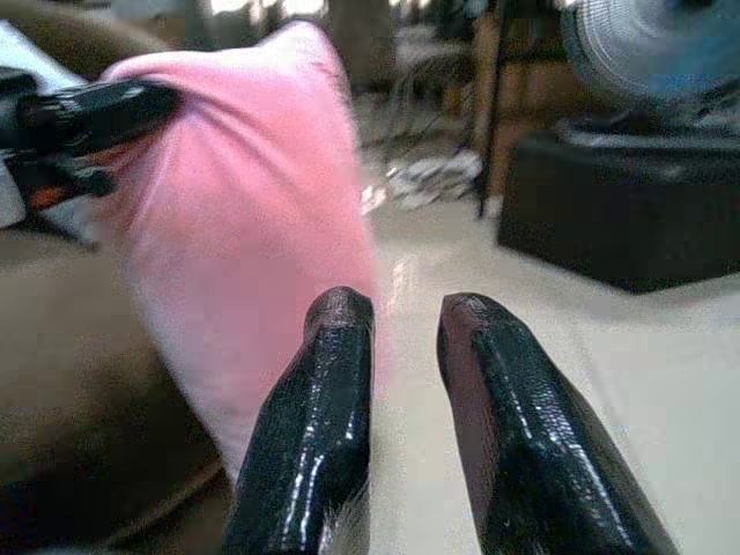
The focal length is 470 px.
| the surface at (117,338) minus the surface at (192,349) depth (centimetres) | 10.0 |
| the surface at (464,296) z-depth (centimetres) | 8.8 |
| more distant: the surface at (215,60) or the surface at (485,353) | surface at (215,60) |
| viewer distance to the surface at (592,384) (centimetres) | 85.5 |
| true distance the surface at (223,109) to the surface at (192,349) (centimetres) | 17.6 |
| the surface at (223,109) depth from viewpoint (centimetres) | 27.9 |
